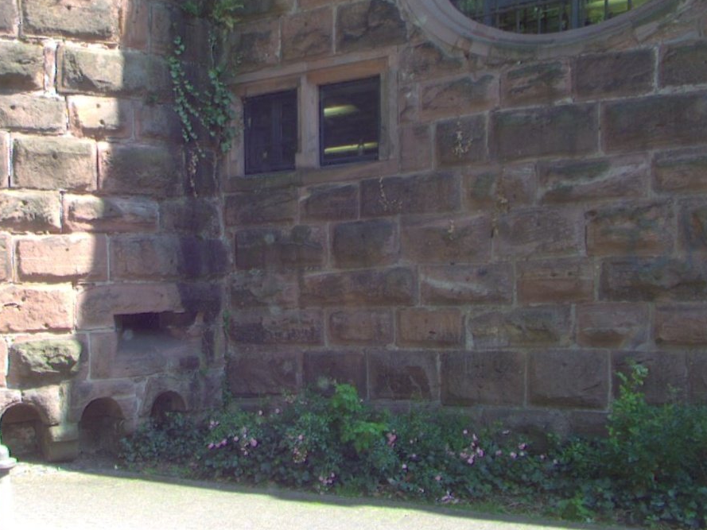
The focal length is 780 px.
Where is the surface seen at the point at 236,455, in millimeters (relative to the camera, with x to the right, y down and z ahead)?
(-1003, 1583, 6603)

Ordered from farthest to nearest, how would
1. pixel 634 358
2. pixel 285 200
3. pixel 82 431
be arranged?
1. pixel 285 200
2. pixel 82 431
3. pixel 634 358

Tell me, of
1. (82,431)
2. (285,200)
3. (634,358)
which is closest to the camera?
(634,358)

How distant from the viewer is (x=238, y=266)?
802 cm

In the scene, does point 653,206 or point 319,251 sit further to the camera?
point 319,251

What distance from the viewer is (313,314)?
768 cm

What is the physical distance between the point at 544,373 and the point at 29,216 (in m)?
4.60

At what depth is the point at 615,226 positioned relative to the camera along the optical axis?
22.2 feet

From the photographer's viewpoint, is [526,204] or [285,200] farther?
[285,200]

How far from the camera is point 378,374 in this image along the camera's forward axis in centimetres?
743

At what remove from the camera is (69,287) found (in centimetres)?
670

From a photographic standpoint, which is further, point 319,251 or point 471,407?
point 319,251

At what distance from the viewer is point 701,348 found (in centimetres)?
657

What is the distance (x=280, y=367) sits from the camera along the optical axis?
778 centimetres

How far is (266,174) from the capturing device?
8093mm

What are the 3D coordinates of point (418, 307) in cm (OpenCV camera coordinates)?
(57, 38, 734)

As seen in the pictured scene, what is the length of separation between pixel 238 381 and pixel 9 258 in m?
2.64

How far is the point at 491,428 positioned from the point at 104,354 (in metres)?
3.47

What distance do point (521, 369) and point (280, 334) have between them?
2281mm

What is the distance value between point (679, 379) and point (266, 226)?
12.6ft

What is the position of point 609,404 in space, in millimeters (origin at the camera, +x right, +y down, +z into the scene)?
(2032, 1101, 6760)

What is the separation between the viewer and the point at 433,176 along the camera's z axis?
7.34 metres

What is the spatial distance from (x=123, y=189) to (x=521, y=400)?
3.98 metres
